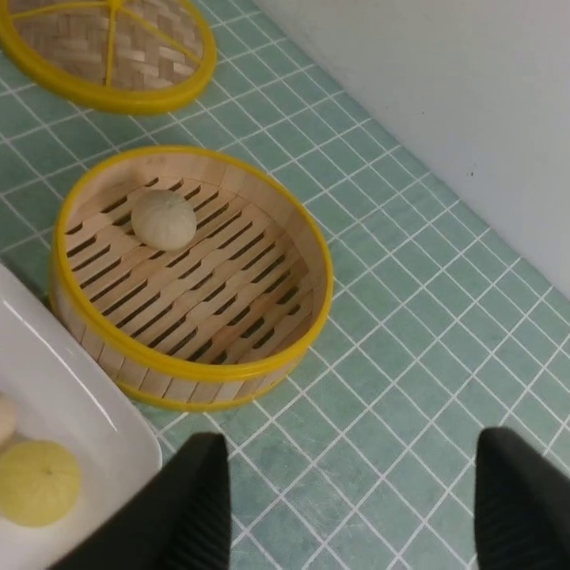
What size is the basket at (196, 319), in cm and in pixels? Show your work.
True span ≈ 22.6 cm
Edge pixels: (88, 173), (288, 373)
Span in pixels = √((288 − 88)² + (373 − 173)²) = 283 px
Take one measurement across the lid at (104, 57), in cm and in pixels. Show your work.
True span ≈ 21.1 cm
Edge pixels: (10, 57), (215, 57)
Span in pixels = 215 − 10 = 205 px
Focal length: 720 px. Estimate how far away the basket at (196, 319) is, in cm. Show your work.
Distance = focal length × true span ÷ span in pixels = 720 × 22.6 ÷ 283 = 57.5 cm
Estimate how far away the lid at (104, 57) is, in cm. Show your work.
Distance = focal length × true span ÷ span in pixels = 720 × 21.1 ÷ 205 = 74.1 cm
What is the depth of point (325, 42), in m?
0.863
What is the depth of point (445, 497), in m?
0.612
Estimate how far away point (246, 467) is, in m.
0.557
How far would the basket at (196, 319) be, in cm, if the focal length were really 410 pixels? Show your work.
Distance = focal length × true span ÷ span in pixels = 410 × 22.6 ÷ 283 = 32.7 cm
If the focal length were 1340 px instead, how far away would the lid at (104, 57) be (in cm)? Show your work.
Distance = focal length × true span ÷ span in pixels = 1340 × 21.1 ÷ 205 = 137.9 cm
